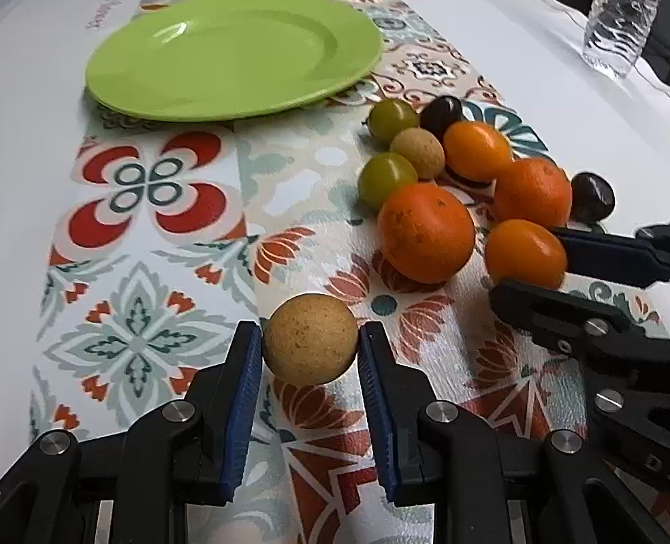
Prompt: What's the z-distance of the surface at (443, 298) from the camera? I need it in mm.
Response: Approx. 169 millimetres

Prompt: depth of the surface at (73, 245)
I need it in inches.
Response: Approx. 6.8 inches

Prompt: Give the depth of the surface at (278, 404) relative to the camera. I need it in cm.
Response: Approx. 14.0 centimetres

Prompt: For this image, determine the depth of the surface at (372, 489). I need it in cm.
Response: Approx. 12.5 centimetres

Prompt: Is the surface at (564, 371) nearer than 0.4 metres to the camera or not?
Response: Yep

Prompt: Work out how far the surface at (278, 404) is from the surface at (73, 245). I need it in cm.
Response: Approx. 12.3 centimetres

